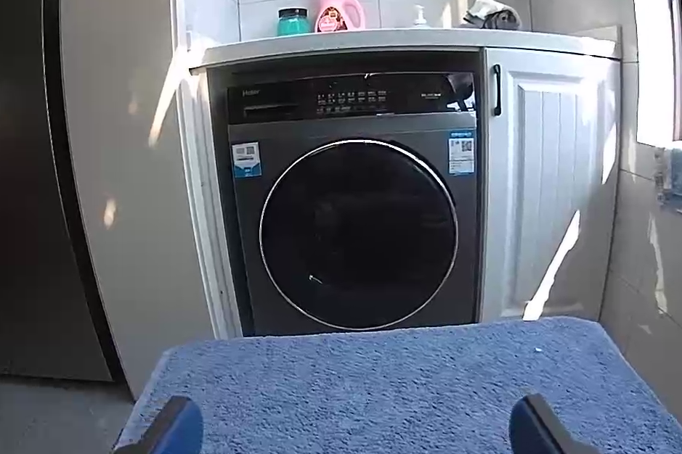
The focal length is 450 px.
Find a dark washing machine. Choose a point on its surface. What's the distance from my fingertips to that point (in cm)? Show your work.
Where the fingertips would meet: pixel (356, 393), depth ~ 13.1 cm
Dark washing machine: pixel (355, 194), depth ~ 102.8 cm
Forward = object depth - fingertip depth = 102.8 - 13.1 = 89.7 cm
Right of the fingertips ~ -0.4 cm
Down from the fingertips ~ -22.8 cm
Total distance = sqrt(forward**2 + right**2 + down**2) = sqrt(89.7**2 + (-0.4)**2 + (-22.8)**2) = 92.6 cm
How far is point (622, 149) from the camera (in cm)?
103.0
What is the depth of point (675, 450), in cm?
32.8
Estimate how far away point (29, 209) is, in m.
1.009
